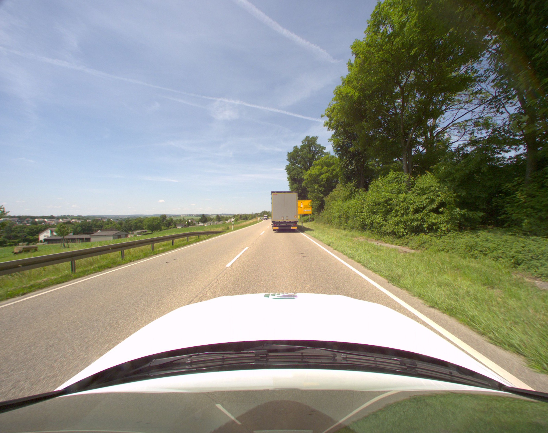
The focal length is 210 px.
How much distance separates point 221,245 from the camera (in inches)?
475

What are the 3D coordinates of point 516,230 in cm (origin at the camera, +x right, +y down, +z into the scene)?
(727, 47, 625)

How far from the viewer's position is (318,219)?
116 ft

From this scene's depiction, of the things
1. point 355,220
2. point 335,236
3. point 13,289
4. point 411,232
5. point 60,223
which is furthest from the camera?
point 60,223

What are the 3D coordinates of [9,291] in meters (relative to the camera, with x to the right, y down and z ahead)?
(-6.46, 1.79, 4.93)

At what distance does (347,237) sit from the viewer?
1296cm

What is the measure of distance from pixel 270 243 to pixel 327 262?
18.7ft

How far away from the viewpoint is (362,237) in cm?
1383

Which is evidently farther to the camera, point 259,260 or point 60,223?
point 60,223

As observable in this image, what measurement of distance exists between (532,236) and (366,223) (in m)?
8.28

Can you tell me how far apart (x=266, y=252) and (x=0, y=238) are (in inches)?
850

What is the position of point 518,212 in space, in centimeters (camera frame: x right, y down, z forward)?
(737, -9, 627)

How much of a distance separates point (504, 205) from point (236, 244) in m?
11.6

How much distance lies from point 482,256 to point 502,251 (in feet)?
1.50

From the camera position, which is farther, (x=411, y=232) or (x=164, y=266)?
(x=411, y=232)

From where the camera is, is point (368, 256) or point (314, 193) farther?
point (314, 193)

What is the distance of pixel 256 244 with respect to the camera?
11358 mm

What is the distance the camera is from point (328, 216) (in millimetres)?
27474

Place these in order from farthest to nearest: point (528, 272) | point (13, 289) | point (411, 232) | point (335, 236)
point (335, 236) → point (411, 232) → point (13, 289) → point (528, 272)

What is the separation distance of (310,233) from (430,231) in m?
9.25

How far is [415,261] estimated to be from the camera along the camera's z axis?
6.27 meters

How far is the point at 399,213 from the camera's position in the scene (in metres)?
10.4

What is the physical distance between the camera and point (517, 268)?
524cm
